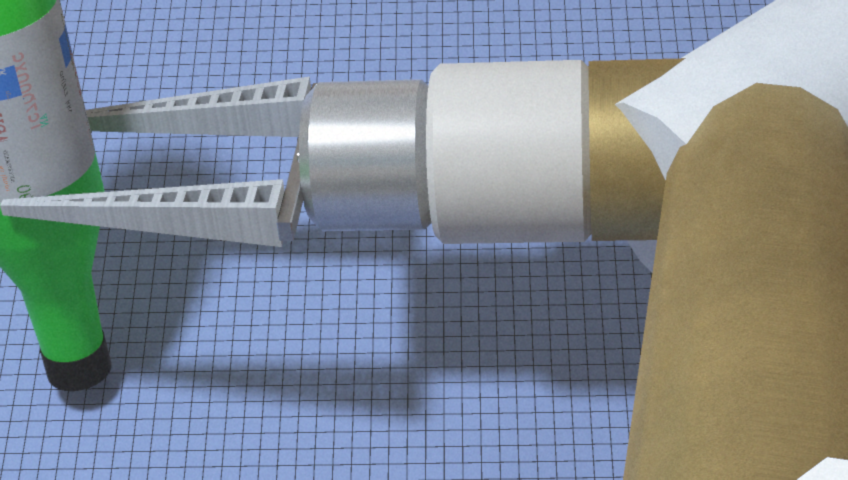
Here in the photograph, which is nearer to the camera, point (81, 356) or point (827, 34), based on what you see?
point (827, 34)

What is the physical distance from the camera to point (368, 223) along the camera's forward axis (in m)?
0.67

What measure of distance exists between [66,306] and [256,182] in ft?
0.41

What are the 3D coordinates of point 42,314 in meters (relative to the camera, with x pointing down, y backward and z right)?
(0.033, -0.723, -0.169)

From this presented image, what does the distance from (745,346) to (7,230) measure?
0.36 metres

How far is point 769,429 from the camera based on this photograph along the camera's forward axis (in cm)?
37.9

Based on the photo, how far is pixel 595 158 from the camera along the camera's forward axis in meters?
0.63

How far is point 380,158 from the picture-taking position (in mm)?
646

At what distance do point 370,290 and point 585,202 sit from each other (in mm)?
186

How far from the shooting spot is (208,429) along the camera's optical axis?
0.76 metres

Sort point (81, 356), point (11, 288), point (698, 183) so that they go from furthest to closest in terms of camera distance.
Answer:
point (11, 288)
point (81, 356)
point (698, 183)

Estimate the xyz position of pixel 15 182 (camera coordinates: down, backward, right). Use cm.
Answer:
(-2.3, -66.4, -16.6)

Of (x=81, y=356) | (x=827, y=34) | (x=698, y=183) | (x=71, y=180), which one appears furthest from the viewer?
(x=81, y=356)

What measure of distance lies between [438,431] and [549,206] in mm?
156

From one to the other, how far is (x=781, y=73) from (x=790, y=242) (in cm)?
15.7

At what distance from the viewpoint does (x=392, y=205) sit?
65.4 centimetres

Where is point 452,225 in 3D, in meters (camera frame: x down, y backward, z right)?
(-0.006, -0.652, 0.011)

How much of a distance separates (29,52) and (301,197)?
120mm

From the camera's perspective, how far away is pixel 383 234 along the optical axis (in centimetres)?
81.7

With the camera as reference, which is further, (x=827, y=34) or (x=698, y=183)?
(x=827, y=34)

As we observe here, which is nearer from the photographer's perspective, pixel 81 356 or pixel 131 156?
pixel 81 356

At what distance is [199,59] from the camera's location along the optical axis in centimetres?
89.0

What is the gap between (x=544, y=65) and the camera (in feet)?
2.15
